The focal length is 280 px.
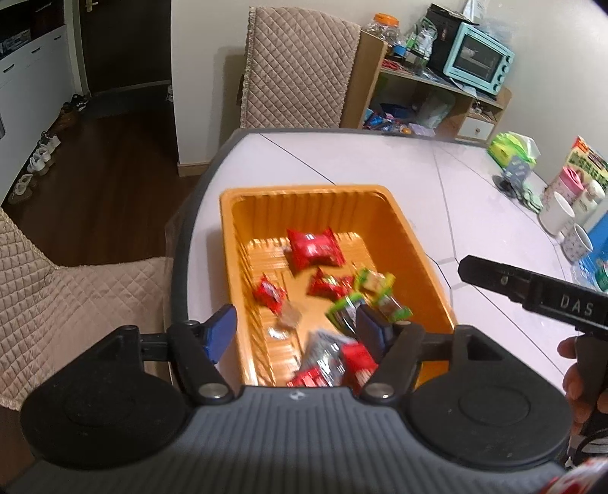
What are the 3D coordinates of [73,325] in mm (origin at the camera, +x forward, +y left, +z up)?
(513, 549, -210)

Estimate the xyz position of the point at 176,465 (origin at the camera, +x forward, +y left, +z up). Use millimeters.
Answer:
(35, 22, -41)

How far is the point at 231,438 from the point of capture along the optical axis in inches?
1.76

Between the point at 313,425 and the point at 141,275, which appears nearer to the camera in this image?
the point at 313,425

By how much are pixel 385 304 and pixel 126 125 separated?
7.289 feet

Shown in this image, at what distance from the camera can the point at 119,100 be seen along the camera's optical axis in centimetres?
200.2

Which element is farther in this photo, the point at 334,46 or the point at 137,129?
the point at 137,129

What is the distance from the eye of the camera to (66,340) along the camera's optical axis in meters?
0.484

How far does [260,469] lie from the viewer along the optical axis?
1.47 inches

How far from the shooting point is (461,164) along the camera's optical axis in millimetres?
609

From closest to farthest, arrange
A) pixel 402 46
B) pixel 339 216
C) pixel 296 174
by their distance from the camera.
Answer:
pixel 339 216 → pixel 296 174 → pixel 402 46

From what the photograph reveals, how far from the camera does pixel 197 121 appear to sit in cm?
128.2

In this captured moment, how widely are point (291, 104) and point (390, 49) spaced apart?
0.526m

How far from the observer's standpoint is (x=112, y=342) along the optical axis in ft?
0.256

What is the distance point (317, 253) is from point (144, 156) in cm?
165.2

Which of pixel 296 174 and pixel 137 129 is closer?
pixel 296 174

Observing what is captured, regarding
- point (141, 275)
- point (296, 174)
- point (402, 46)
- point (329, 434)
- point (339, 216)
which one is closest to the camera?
point (329, 434)

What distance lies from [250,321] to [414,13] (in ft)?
5.047

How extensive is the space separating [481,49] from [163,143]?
6.400ft

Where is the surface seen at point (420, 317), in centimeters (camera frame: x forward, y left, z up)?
(28.6, -13.9, -8.6)

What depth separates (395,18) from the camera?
0.918 m

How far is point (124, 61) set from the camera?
1918 mm

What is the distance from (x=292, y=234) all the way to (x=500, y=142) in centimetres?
75.5
